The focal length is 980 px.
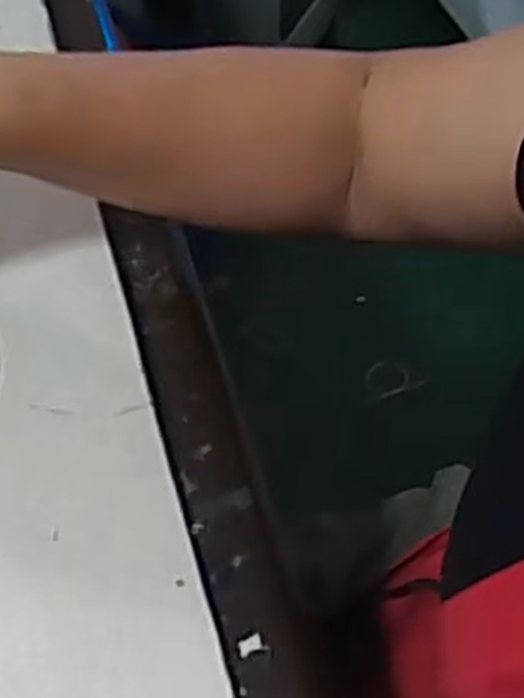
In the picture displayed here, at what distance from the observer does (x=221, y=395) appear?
1.462 ft

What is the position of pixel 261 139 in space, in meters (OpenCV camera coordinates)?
(0.000, -0.089, 0.411)

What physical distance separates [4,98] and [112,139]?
45 millimetres

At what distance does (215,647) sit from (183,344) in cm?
13.7

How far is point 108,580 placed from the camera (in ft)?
1.303

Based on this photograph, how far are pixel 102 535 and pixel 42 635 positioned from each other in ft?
0.143

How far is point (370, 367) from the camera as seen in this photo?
1.283 m

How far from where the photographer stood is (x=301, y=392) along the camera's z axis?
1.282 meters

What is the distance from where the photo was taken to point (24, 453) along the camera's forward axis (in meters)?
0.425

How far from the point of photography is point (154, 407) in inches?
17.11

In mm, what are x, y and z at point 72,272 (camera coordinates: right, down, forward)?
(-88, -36, 463)

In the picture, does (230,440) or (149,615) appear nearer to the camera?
(149,615)

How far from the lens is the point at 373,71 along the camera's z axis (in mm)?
414

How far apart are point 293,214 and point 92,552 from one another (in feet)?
0.544

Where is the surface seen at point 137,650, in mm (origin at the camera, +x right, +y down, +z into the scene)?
(-47, 115, 386)

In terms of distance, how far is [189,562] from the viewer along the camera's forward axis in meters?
0.402

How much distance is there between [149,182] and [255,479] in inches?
5.34

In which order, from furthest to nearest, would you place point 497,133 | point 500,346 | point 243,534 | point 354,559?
point 500,346 > point 354,559 > point 243,534 > point 497,133

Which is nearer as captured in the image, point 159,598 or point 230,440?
point 159,598

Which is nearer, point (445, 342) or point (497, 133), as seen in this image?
point (497, 133)

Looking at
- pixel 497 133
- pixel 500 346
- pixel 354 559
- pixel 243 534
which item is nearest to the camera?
pixel 497 133

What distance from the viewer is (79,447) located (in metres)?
0.426

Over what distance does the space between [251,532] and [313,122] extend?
174mm
